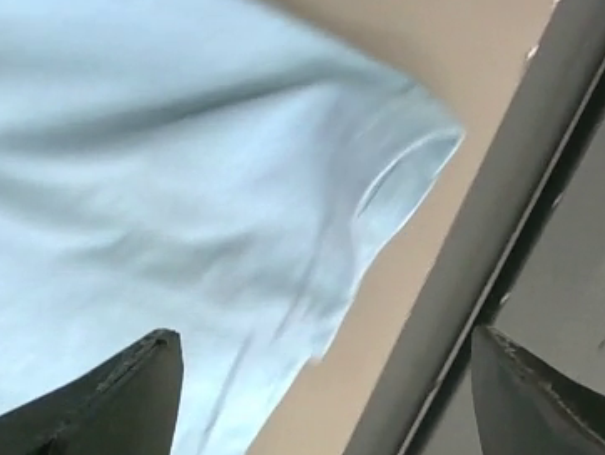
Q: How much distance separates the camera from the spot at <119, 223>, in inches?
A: 11.3 inches
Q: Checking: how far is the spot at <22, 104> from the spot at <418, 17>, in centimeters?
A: 16.1 centimeters
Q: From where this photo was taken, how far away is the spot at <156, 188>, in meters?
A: 0.280 meters
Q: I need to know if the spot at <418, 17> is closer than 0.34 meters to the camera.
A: Yep
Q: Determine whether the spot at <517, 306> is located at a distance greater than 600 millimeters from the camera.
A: Nope
